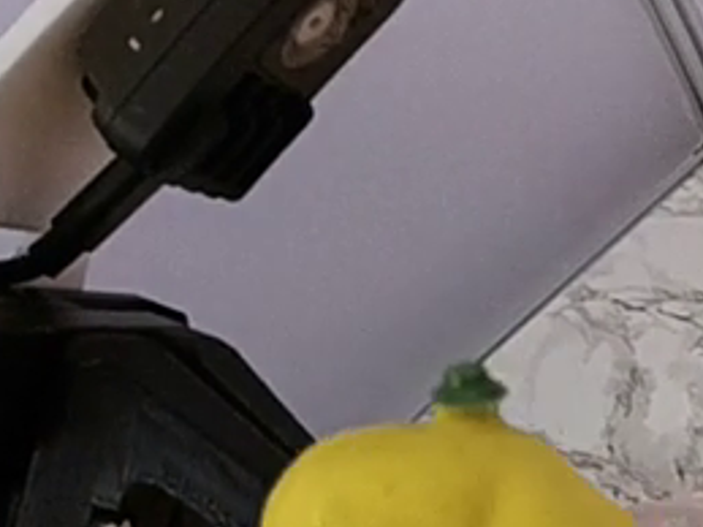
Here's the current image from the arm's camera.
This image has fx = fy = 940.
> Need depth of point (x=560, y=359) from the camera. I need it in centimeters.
63.1 centimeters
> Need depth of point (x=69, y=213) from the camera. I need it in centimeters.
14.4 centimeters
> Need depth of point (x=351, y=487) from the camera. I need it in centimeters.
7.6 centimeters
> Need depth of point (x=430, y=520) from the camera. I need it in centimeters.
7.4 centimeters
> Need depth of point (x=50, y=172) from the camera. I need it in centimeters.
14.5 centimeters
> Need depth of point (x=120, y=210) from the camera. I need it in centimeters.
14.5 centimeters
